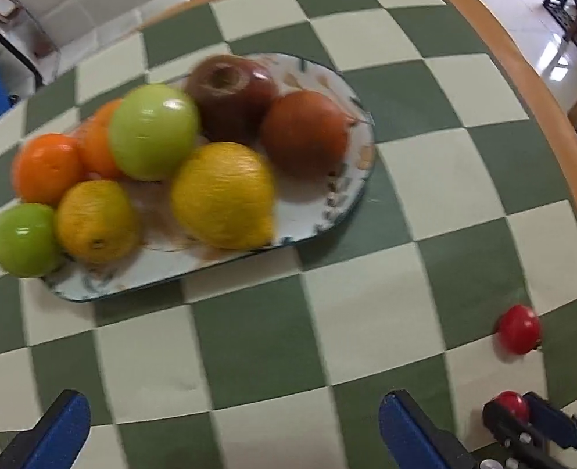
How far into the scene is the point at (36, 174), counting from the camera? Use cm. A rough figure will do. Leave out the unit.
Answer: 22
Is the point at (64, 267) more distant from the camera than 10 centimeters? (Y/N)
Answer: Y
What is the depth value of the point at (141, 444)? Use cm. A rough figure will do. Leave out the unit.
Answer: 21
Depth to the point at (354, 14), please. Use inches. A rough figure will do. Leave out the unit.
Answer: 12
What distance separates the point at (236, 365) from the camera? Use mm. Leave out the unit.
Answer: 225
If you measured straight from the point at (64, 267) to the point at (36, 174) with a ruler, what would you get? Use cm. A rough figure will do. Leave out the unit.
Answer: 8
